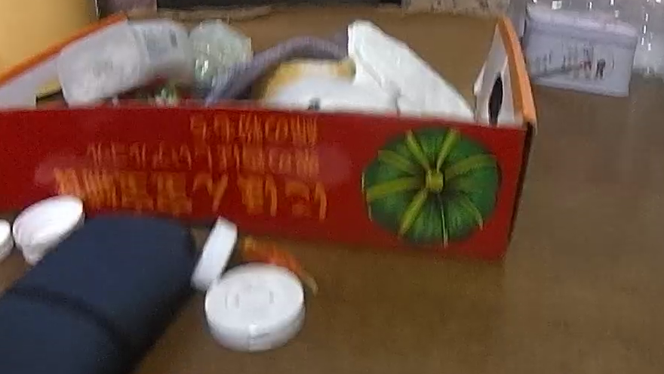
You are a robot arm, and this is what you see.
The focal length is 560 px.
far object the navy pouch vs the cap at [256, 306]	cap
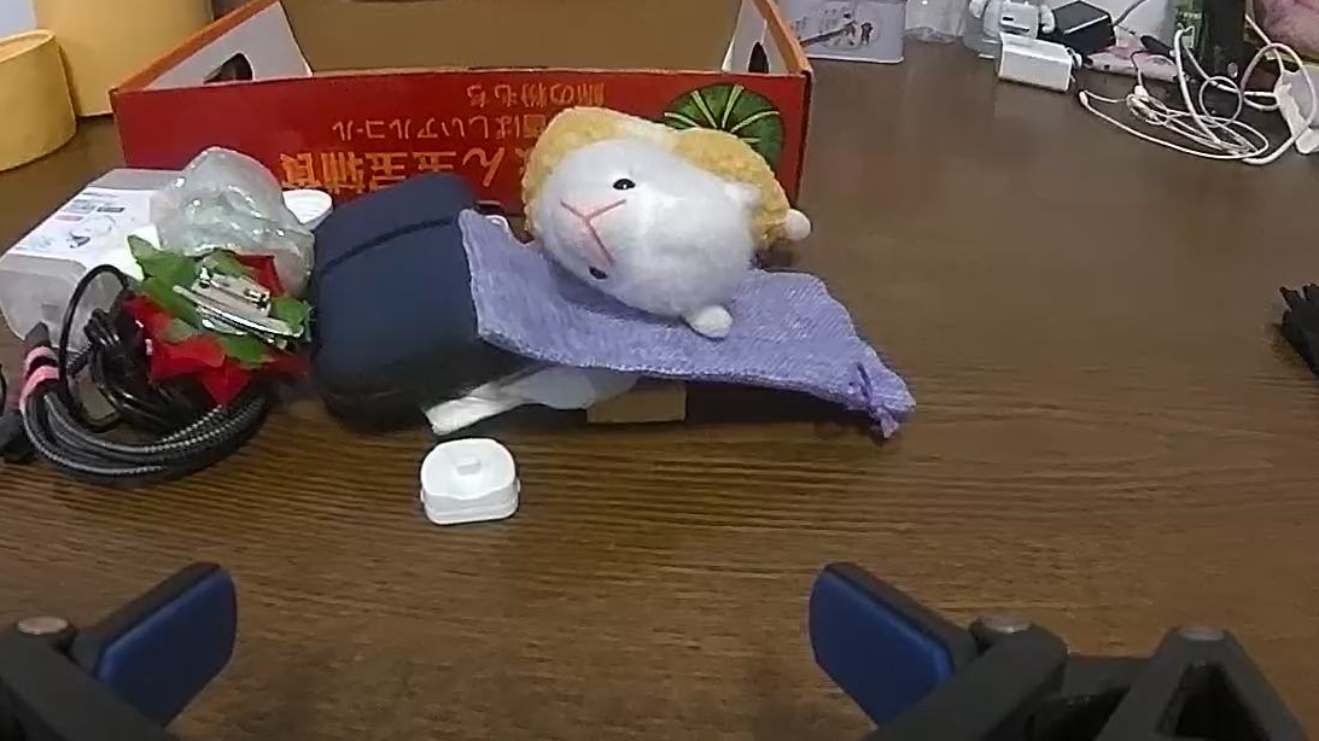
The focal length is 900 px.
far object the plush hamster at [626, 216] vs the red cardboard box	red cardboard box
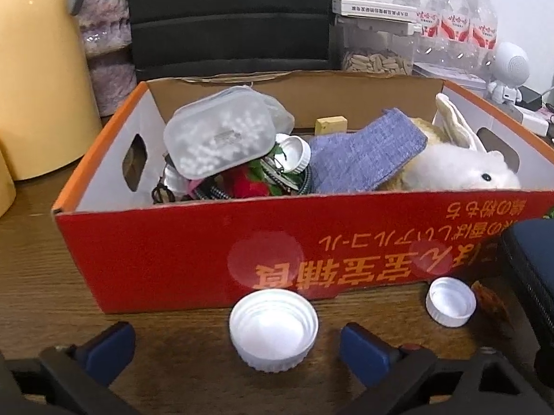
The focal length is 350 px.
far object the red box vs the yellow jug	yellow jug
